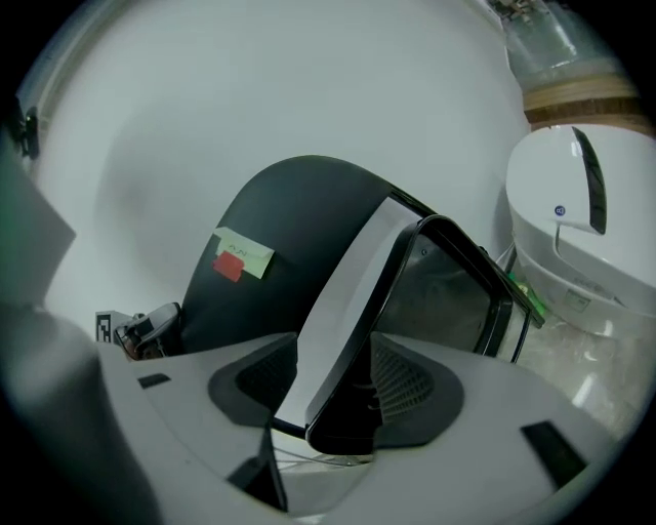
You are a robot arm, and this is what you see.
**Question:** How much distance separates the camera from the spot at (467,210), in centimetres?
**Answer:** 32.9 cm

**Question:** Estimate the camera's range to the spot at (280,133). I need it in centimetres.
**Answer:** 23.5 cm

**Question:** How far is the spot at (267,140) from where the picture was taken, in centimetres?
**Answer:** 23.5 cm

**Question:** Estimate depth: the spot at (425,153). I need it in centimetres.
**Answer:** 27.8 cm

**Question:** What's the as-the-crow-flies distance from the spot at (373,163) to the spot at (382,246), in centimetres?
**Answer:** 16.6 cm

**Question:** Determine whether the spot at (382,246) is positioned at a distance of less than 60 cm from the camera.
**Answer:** yes

